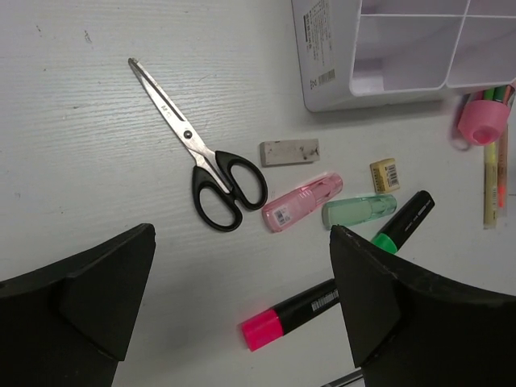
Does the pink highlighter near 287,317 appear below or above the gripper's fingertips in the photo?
below
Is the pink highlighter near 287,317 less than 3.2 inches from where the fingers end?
no
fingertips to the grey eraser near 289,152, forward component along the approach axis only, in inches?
5.0 inches
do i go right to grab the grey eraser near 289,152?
yes
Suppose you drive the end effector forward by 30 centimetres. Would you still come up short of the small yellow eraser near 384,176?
no
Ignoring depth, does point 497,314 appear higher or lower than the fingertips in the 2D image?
lower
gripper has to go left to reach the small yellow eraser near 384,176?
no
